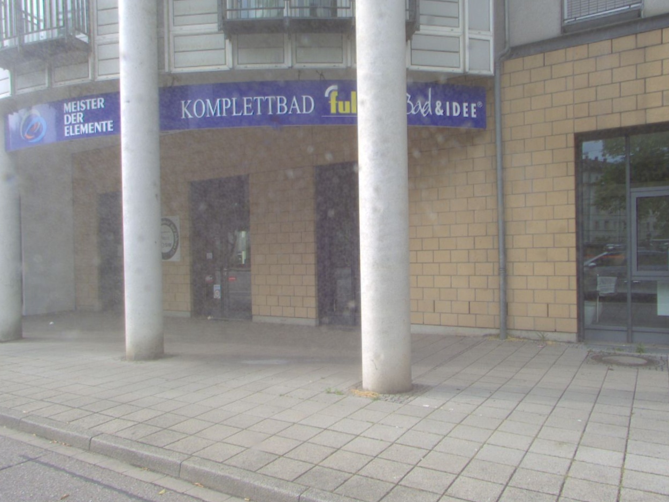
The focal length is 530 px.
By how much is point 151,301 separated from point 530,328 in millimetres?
5563

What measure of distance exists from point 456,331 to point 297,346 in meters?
2.64

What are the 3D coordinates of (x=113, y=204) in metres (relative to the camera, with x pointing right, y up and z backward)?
(-5.88, 1.18, -14.01)

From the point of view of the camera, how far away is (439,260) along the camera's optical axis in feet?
28.7

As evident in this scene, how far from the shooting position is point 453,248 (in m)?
8.62

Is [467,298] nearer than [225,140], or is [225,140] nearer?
[467,298]

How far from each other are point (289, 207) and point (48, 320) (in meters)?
6.11

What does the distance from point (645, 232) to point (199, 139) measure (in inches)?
346

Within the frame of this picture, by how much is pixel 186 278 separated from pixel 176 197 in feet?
5.90

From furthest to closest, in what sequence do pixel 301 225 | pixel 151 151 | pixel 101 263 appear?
pixel 101 263 > pixel 301 225 > pixel 151 151

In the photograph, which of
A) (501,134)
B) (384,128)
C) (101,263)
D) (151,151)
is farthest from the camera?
(101,263)

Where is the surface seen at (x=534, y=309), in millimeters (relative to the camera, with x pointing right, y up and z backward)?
(3042, -851, -7959)

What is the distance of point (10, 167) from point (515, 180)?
853 centimetres

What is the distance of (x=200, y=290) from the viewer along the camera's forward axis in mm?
12135

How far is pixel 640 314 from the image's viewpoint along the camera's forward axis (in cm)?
754

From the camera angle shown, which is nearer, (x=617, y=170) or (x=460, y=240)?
(x=460, y=240)

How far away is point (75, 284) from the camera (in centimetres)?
1416

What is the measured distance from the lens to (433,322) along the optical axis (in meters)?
8.78

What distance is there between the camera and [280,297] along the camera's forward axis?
414 inches

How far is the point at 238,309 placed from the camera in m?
13.5

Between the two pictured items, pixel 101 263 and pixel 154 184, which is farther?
pixel 101 263

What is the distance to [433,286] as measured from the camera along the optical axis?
28.9ft

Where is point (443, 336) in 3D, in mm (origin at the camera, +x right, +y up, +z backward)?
(1793, -1350, -8638)
